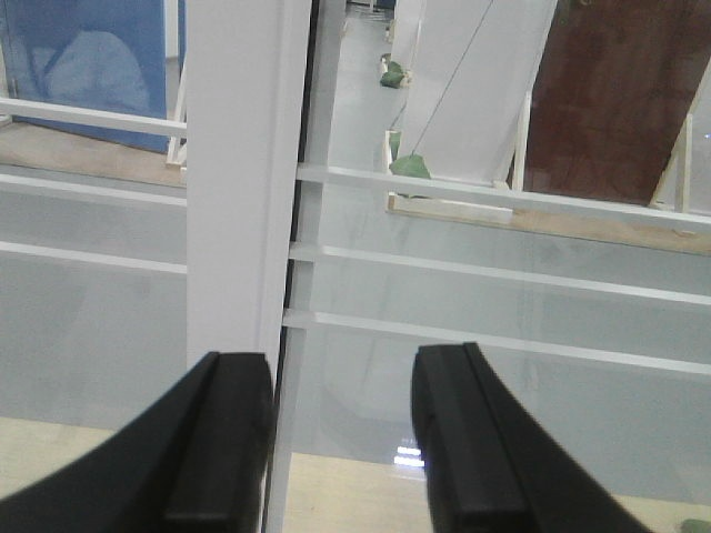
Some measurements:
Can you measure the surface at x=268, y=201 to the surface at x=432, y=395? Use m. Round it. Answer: 0.33
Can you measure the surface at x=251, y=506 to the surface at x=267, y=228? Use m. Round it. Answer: 0.33
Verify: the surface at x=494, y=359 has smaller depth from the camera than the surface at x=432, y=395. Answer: No
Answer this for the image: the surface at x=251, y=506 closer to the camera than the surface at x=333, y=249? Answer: Yes
